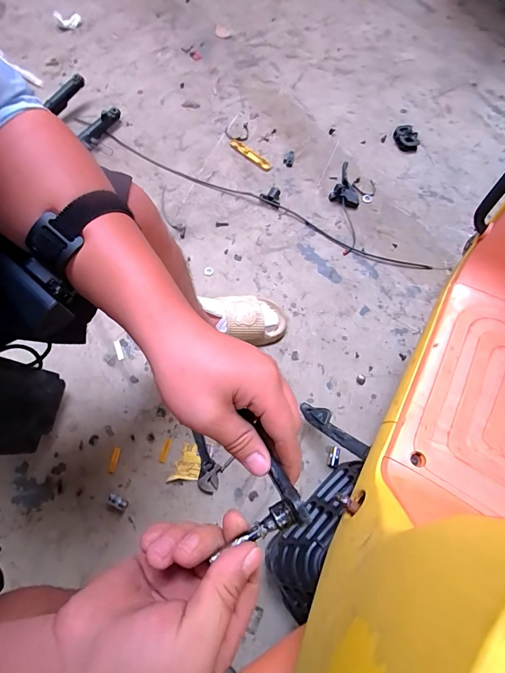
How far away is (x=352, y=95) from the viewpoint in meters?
1.178

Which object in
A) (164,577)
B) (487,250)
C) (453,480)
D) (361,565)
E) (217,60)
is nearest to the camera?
(164,577)

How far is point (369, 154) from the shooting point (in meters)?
1.090

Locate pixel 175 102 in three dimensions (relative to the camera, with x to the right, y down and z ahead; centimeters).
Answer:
(-25.6, -77.0, 112.6)

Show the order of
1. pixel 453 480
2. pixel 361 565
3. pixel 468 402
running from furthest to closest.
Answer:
pixel 468 402
pixel 453 480
pixel 361 565

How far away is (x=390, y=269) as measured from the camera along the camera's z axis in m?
0.957

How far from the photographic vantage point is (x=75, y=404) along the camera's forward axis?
810 mm

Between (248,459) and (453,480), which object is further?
(453,480)

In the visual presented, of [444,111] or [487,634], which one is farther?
[444,111]

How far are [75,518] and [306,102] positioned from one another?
133.0 centimetres

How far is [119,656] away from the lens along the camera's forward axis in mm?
175

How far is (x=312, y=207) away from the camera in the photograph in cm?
101.5

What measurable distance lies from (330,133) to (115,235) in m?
1.066

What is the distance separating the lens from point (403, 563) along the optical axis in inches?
11.77

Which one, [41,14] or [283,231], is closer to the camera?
[283,231]

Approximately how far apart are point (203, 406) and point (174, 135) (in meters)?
1.109

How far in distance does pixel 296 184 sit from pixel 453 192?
1.515ft

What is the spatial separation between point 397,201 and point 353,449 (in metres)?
0.732

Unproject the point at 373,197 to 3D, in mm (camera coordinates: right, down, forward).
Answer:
(342, -399, 1024)

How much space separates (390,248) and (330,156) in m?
0.351

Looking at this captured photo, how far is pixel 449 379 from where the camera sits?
22.05 inches

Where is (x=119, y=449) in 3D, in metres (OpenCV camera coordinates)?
(-0.293, 0.247, 0.781)

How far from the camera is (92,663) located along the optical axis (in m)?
0.175
